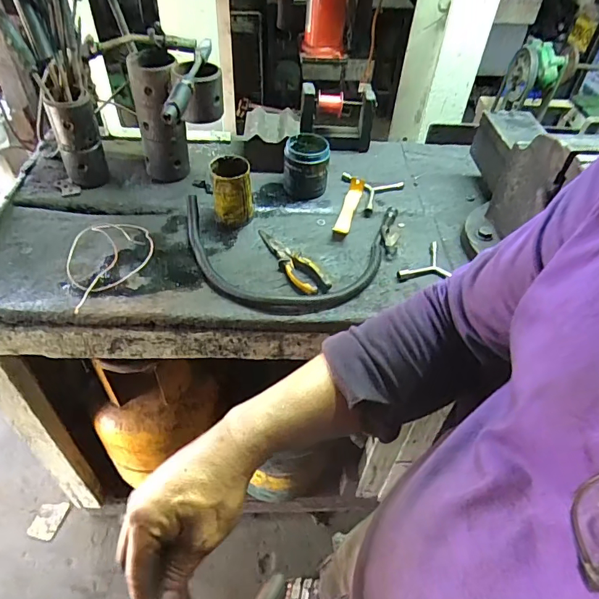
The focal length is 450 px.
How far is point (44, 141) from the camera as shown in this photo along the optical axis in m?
1.033

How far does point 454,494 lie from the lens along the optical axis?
27.6 cm

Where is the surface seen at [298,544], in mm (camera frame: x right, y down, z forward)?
(-3, 681, 1247)

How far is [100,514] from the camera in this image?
4.081 ft

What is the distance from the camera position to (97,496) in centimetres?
116.3

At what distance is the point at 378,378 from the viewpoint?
0.380 m

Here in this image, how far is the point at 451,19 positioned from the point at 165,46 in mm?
660

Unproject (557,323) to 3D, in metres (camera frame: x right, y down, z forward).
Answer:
(0.136, 0.013, 0.235)

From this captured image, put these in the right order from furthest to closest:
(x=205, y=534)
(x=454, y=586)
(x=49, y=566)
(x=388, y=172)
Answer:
(x=49, y=566)
(x=388, y=172)
(x=205, y=534)
(x=454, y=586)

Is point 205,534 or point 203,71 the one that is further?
point 203,71

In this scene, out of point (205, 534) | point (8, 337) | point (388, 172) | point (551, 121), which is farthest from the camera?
point (551, 121)

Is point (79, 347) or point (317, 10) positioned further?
point (317, 10)

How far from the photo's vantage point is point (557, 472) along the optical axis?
0.212 meters

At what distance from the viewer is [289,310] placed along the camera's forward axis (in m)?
0.729

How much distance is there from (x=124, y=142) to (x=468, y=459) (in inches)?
39.81

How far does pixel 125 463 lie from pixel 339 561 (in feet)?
1.927

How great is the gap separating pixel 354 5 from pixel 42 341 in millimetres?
1205

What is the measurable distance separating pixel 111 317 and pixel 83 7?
0.589 meters

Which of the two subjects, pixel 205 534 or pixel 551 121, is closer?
pixel 205 534

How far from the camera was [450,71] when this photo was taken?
3.678ft

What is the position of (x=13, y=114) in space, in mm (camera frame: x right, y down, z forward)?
(-1455, -940, 2278)

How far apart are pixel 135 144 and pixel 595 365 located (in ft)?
3.423

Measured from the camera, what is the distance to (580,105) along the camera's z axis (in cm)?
151.2
